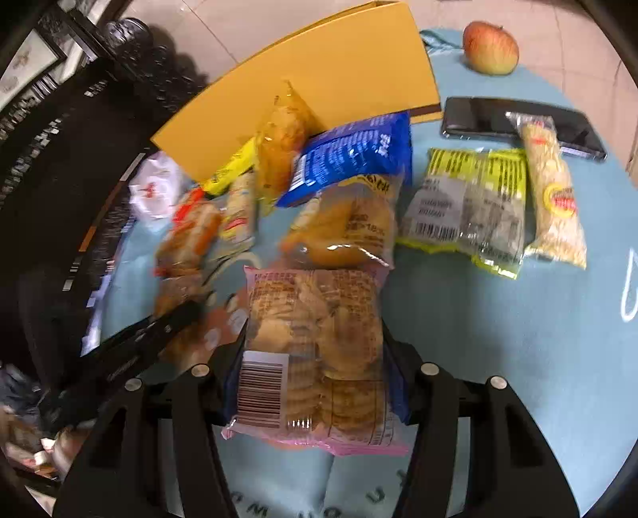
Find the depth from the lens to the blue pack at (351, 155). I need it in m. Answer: 0.160 meters, roughly.
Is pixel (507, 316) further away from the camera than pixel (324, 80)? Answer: no
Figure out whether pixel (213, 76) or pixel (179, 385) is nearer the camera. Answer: Pretty sure it's pixel (179, 385).
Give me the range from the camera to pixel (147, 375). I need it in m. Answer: Its depth is about 0.200 meters.
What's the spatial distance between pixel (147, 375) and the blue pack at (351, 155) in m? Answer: They're about 0.293 meters apart.
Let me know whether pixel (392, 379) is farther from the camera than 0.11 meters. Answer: no
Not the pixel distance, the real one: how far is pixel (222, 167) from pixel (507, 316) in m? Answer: I get 0.298 meters.
